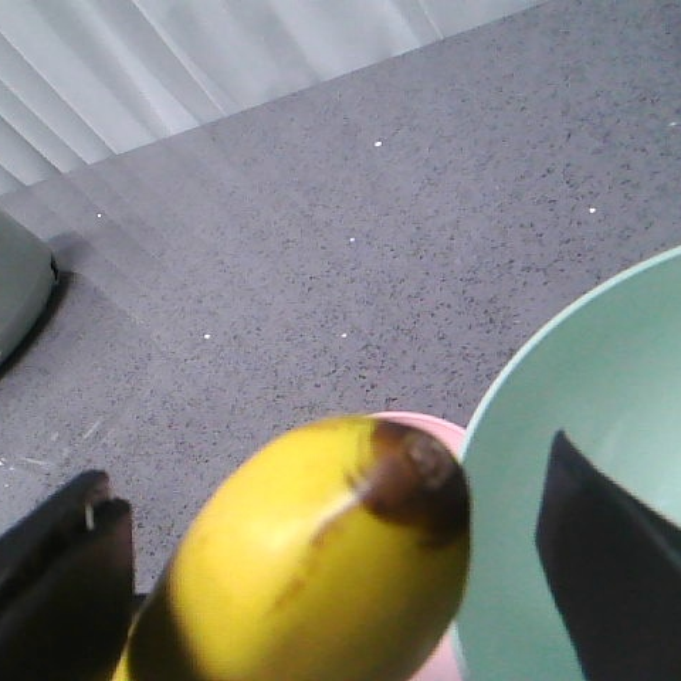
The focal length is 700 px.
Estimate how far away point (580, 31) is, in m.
0.544
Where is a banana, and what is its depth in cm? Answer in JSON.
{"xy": [322, 566], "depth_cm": 8.3}
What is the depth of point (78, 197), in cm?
103.3
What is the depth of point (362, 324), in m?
0.479
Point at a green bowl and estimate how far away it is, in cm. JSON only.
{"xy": [653, 369], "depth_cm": 26.5}
